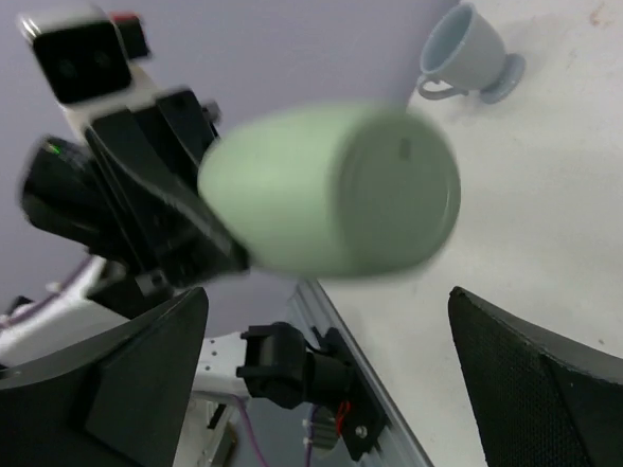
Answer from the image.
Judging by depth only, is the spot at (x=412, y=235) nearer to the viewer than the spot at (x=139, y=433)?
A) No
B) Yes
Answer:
A) No
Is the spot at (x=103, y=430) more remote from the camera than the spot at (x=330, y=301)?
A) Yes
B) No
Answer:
B) No
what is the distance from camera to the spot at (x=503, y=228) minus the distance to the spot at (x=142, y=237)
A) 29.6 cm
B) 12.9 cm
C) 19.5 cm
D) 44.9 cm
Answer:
C) 19.5 cm
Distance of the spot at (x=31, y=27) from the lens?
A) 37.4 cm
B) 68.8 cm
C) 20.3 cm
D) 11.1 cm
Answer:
C) 20.3 cm
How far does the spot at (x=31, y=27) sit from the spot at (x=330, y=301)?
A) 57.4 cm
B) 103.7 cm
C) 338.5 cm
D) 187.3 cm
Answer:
A) 57.4 cm
